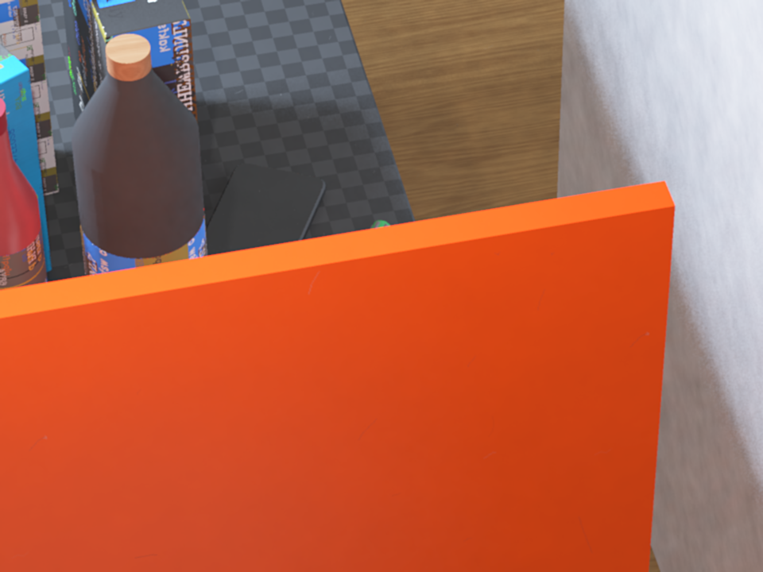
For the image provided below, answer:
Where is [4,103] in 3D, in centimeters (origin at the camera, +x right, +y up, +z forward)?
(-26.3, 12.7, 233.2)

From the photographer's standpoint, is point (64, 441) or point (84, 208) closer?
point (64, 441)

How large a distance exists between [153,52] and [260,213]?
0.632 ft

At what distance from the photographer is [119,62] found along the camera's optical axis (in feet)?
7.353

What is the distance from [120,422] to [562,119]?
5.593 ft

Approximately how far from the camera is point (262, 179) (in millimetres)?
2600

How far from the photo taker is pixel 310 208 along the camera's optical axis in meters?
2.576

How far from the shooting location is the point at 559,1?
398.3cm

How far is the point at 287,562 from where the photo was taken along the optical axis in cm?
192.7

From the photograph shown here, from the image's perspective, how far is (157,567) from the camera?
6.249 ft

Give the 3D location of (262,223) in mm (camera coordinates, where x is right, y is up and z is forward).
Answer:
(-91, 48, 2565)

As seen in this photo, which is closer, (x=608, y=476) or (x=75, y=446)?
(x=75, y=446)

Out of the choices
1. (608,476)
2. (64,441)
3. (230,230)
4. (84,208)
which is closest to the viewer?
(64,441)

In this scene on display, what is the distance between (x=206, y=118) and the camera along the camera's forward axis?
2.661 metres

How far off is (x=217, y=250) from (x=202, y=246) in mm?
178

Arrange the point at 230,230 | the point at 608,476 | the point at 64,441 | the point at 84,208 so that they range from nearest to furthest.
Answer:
1. the point at 64,441
2. the point at 608,476
3. the point at 84,208
4. the point at 230,230

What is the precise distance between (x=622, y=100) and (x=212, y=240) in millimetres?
741

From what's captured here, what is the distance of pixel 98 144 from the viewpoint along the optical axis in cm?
227.6

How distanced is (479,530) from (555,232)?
9.34 inches

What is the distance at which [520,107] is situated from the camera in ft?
12.636

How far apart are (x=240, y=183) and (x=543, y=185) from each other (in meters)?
1.199

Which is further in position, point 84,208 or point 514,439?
point 84,208

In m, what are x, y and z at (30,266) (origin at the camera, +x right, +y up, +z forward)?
(-0.253, 0.014, 2.412)
